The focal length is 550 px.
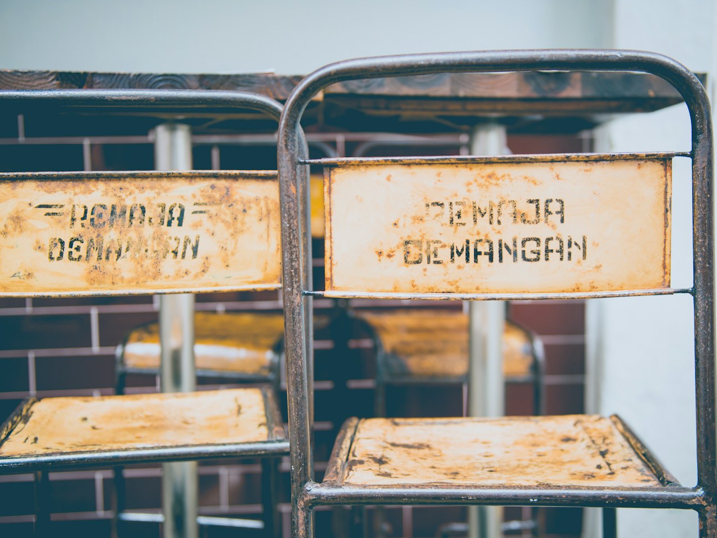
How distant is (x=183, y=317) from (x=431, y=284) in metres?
0.69

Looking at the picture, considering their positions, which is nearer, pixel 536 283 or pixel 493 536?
pixel 536 283

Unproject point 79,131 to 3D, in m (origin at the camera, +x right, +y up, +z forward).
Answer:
(-0.65, 0.32, 1.29)

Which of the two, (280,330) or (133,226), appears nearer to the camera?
(133,226)

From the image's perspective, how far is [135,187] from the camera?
702 millimetres

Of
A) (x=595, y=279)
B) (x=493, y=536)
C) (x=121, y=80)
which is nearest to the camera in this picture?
(x=595, y=279)

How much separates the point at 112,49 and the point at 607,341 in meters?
1.82

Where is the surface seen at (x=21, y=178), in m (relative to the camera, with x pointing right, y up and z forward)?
(-0.42, 0.11, 0.69)

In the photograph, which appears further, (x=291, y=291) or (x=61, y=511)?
(x=61, y=511)

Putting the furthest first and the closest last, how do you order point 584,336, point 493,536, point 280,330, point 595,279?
1. point 584,336
2. point 280,330
3. point 493,536
4. point 595,279

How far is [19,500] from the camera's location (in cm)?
184

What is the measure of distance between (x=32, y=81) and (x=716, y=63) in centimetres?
143

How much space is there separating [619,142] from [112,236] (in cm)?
135

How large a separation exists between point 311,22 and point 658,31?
41.6 inches

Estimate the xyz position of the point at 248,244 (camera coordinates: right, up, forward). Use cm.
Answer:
(-15, 3, 74)

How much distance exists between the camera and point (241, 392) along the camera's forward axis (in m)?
1.05

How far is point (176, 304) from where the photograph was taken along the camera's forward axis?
1.15m

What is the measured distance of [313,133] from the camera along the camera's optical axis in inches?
72.7

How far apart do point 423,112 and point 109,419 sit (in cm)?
79

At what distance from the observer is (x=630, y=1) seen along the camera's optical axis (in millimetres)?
1517

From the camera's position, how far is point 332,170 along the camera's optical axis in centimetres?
63

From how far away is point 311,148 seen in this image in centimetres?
164

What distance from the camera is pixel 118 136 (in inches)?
67.7
